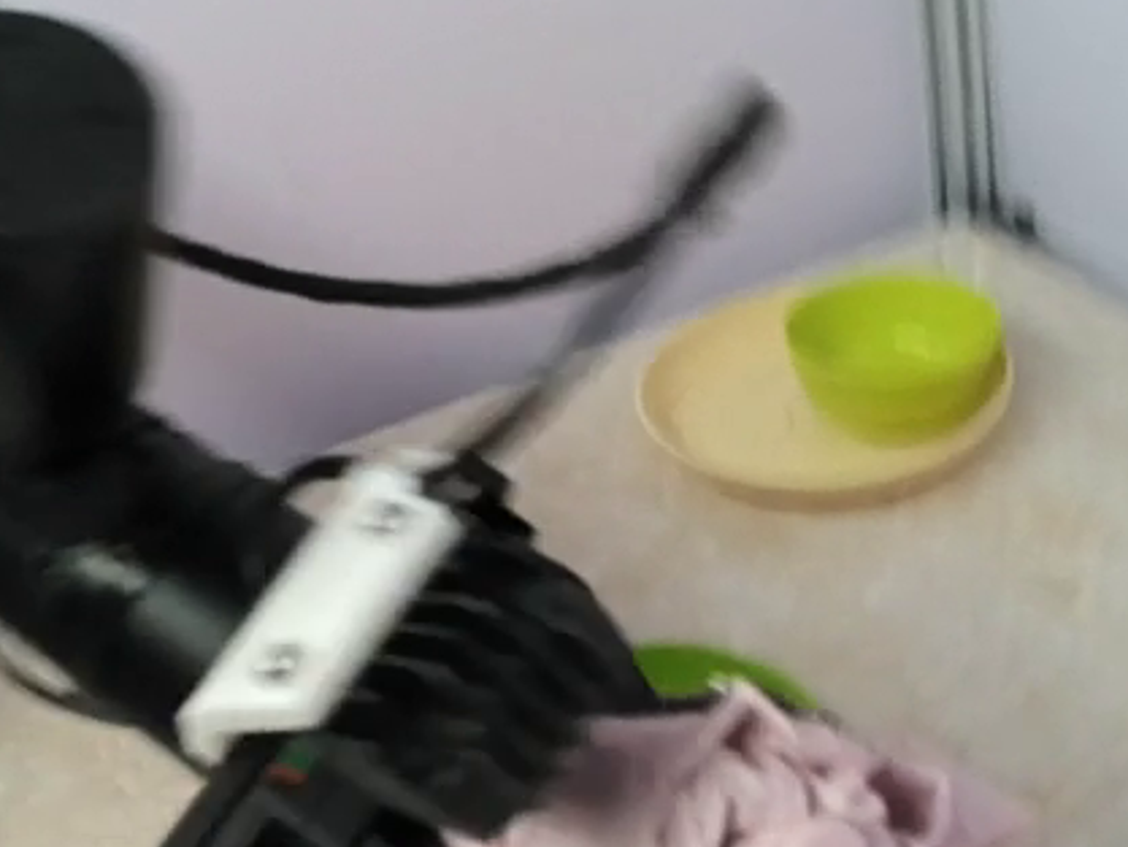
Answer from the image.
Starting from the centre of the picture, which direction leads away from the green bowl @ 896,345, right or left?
left
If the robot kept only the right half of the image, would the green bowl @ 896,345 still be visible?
yes
